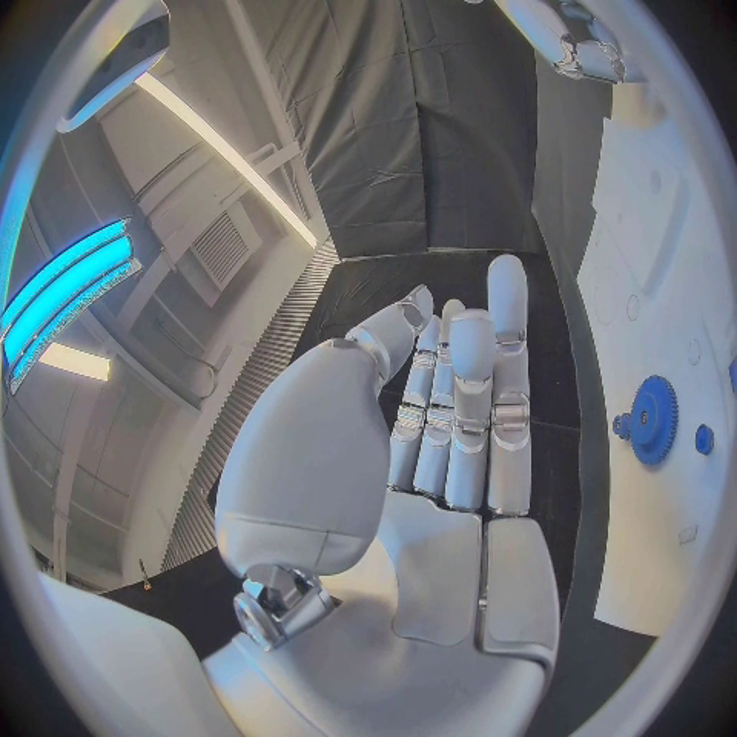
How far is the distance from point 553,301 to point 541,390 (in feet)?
1.25

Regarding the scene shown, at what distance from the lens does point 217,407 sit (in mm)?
1253

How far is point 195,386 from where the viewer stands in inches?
49.04

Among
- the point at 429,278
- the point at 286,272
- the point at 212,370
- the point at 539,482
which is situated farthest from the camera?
the point at 286,272

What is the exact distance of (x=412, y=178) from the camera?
2.948 feet

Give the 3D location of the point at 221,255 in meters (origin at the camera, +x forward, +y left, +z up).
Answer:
(1.398, 1.271, 0.768)

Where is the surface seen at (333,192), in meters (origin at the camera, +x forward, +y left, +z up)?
(1.114, 0.238, 0.880)

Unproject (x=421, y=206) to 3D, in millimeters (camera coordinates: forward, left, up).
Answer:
(985, -267, 706)

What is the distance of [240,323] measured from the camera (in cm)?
149.2

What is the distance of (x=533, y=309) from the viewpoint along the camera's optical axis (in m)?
0.75

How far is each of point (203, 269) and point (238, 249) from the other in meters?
0.35

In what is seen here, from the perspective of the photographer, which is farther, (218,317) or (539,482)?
(218,317)

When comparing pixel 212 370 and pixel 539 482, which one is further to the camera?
pixel 212 370

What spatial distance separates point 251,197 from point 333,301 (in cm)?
132.4

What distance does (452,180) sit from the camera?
82.3 centimetres

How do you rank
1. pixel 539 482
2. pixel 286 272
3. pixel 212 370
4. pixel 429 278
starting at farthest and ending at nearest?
1. pixel 286 272
2. pixel 212 370
3. pixel 429 278
4. pixel 539 482

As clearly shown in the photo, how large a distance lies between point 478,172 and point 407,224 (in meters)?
0.46

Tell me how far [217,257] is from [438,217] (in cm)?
169.9

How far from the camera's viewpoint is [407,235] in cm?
114.0

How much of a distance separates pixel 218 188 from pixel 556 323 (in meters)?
2.24

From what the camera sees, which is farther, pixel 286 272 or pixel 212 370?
pixel 286 272

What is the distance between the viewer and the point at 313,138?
89.5cm

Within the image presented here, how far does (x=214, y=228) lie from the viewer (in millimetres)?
1285
